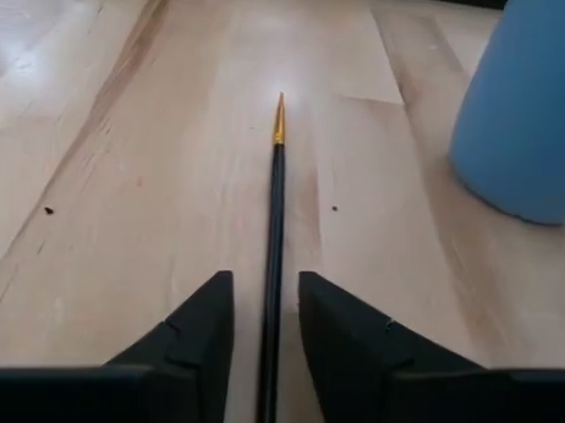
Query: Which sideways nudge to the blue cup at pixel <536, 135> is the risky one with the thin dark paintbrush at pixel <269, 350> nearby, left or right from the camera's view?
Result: Left
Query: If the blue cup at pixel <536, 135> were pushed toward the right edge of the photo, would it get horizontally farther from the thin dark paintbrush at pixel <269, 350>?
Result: Yes
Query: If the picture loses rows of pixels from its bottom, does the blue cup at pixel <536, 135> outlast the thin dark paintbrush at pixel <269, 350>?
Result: Yes
